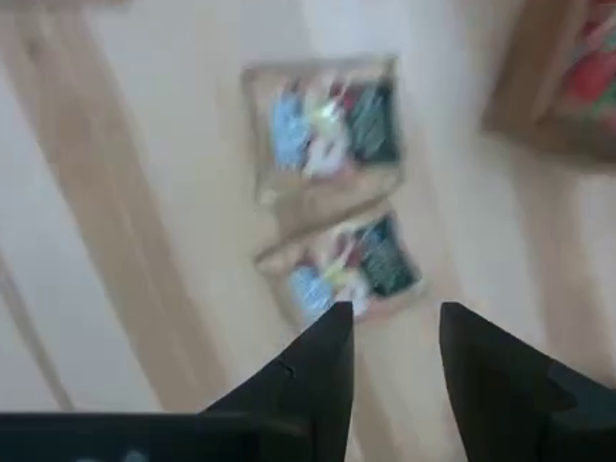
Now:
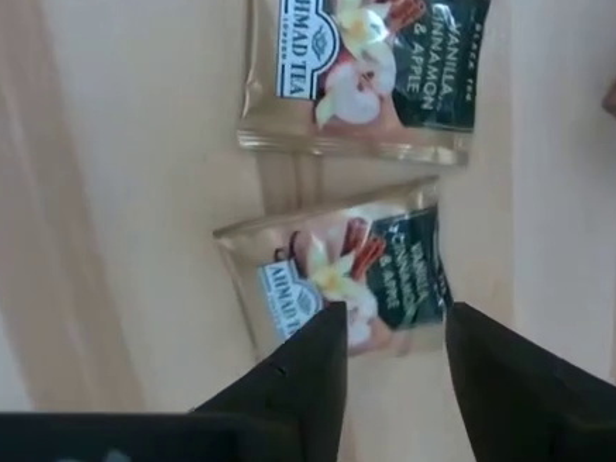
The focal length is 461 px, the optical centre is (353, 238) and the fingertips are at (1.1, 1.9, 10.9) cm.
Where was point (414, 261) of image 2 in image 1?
[385, 250]
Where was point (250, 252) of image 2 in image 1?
[279, 267]
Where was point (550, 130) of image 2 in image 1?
[450, 152]
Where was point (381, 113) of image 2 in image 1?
[343, 164]
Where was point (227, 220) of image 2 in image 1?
[260, 249]
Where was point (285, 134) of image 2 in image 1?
[287, 189]
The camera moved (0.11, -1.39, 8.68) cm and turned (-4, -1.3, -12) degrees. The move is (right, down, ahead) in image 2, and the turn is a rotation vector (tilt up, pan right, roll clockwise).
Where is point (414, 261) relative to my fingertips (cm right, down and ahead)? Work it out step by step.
Same point in image 1: (385, 250)
Lens distortion: small
With the camera's turn undone = (385, 250) rotated by (4, 1.3, 12) degrees = (396, 226)
Shift in y = 226 - 261 = -35 px
Pixels from centre = 226 - 238 = -12 px
Depth = (focal length · move down - pixels from centre · move ahead) / shift = (461 · (-1.39) - (-12) · 8.68) / (-35) = (-640.79 - (-104.16)) / (-35) = -536.63 / (-35) = 15.3 cm
Right of the camera = (x - centre x) · depth / focal length = (414 - 353) · 15.3 / 461 = 2.0 cm
Down from the camera = (y - centre y) · depth / focal length = (261 - 238) · 15.3 / 461 = 0.8 cm
Offset = (right, down, depth) - fingertips = (2.0, 0.8, 15.3) - (1.1, 1.9, 10.9) = (0.9, -1.1, 4.4) cm
Between the fingers? no
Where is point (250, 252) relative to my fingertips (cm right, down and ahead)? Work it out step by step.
Same point in image 1: (279, 267)
Lens distortion: small
With the camera's turn undone = (279, 267) rotated by (4, 1.3, 12) degrees = (289, 220)
Shift in x = 289 - 250 = 39 px
Pixels from centre = 289 - 353 = -64 px
Depth = (focal length · move right - pixels from centre · move ahead) / shift = (461 · 0.11 - (-64) · 8.68) / 39 = (50.71 - (-555.52)) / 39 = 606.23 / 39 = 15.5 cm
Right of the camera = (x - centre x) · depth / focal length = (250 - 353) · 15.5 / 461 = -3.5 cm
Down from the camera = (y - centre y) · depth / focal length = (252 - 238) · 15.5 / 461 = 0.5 cm
Offset = (right, down, depth) - fingertips = (-3.5, 0.5, 15.5) - (1.1, 1.9, 10.9) = (-4.6, -1.4, 4.6) cm
Between the fingers? no
